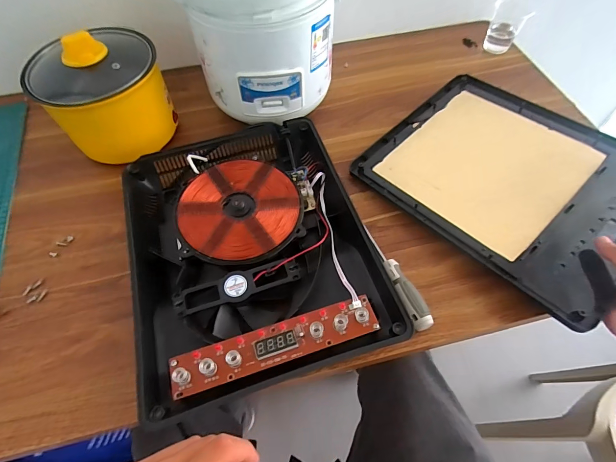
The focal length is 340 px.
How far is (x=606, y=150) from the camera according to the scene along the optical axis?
18.72 inches

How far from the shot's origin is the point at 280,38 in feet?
1.432

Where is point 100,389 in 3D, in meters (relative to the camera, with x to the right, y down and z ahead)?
(-0.225, 0.173, 0.373)

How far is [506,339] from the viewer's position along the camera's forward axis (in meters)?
1.043

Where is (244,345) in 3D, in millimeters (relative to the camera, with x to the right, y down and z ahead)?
(-64, 115, 344)

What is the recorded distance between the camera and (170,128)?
1.779 feet

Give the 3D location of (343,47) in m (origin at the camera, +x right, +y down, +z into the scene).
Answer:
(0.078, -0.408, 0.764)

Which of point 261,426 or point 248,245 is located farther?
point 261,426

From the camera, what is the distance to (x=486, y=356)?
1.062 metres

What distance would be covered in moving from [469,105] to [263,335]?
477 mm

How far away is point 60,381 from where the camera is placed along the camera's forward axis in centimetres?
37.2

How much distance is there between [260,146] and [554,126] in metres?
0.438

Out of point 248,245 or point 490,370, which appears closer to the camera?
point 248,245

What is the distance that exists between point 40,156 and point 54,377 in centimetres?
36.1

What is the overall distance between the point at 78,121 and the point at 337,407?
89.4 centimetres

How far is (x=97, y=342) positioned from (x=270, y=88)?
39.5 centimetres

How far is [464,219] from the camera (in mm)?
443

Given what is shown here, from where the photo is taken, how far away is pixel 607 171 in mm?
457

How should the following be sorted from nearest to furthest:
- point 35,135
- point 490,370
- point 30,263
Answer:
point 30,263, point 35,135, point 490,370

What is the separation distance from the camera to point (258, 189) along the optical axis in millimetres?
451

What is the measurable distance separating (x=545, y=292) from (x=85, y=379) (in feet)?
1.703

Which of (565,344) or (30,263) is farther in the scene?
(565,344)

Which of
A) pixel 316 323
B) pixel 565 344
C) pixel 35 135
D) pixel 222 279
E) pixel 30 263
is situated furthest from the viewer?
pixel 565 344
